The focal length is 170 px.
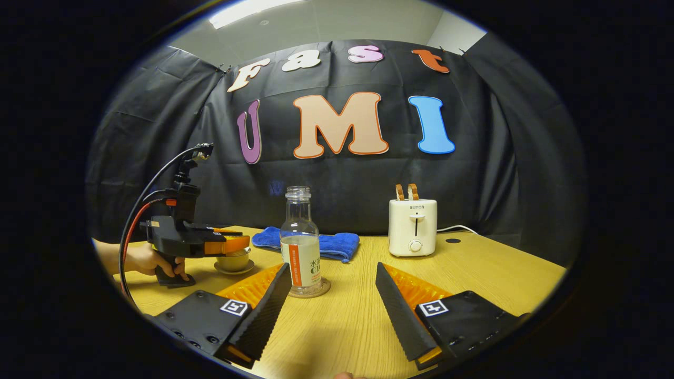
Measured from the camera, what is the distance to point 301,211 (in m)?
0.249

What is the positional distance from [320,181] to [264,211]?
0.308 metres

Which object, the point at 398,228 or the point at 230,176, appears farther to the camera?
the point at 230,176

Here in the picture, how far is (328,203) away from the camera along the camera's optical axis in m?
0.660

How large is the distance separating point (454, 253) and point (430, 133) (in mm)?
509

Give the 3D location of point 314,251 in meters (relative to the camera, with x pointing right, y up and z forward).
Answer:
(-0.036, -0.100, 0.244)

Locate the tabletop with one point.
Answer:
(500, 273)

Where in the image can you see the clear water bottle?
(299,243)

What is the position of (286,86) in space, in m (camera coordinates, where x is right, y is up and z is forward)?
(-0.258, 0.609, 0.654)

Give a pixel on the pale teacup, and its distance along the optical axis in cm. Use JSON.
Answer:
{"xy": [234, 261], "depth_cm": 27.0}

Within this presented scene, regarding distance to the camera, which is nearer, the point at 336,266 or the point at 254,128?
the point at 336,266

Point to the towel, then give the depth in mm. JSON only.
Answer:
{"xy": [330, 244], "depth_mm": 463}

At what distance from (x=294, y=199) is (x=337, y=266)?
0.244 m

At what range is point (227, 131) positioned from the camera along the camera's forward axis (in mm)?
688

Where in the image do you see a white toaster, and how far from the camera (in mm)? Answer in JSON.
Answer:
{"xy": [413, 226], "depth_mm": 385}

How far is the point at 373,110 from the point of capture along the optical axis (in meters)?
0.592

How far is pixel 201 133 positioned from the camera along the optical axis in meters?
0.694

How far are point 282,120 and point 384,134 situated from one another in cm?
44.8

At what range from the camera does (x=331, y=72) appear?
0.614 meters

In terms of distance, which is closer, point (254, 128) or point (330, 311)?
point (330, 311)

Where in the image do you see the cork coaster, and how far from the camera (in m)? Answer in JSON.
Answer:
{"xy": [322, 289], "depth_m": 0.265}

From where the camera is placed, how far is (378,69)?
0.577 meters

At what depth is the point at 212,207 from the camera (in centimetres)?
64.7
